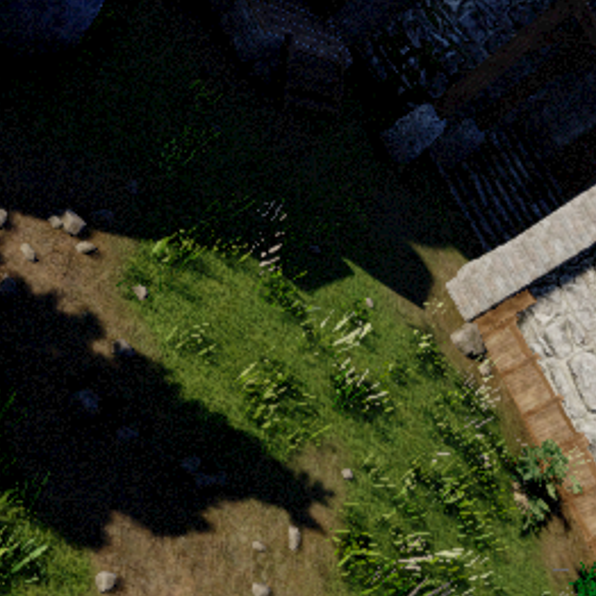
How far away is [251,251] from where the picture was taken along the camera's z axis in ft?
35.6

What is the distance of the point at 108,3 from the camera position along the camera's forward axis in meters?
12.4

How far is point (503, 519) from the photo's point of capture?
12.9 m

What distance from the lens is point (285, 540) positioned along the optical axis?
30.4ft

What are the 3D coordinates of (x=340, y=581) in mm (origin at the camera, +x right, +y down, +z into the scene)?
(626, 3733, 9551)

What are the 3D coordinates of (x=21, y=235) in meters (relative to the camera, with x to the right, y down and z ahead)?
(-2.98, -0.69, 8.87)

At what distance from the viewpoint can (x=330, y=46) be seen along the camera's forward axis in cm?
1596

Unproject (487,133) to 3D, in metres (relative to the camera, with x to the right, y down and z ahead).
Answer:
(5.73, -4.86, 20.93)

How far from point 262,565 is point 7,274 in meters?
4.38

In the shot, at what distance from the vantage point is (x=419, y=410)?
41.2 feet

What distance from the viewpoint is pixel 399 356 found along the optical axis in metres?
13.0

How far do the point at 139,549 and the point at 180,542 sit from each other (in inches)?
20.1

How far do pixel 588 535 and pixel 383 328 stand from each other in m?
6.72

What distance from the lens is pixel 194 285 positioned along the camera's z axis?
10.3 meters

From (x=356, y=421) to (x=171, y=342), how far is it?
3251 millimetres

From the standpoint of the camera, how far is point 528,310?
50.0 feet

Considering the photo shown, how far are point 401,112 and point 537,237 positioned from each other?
654cm

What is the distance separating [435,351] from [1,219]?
7.96 metres
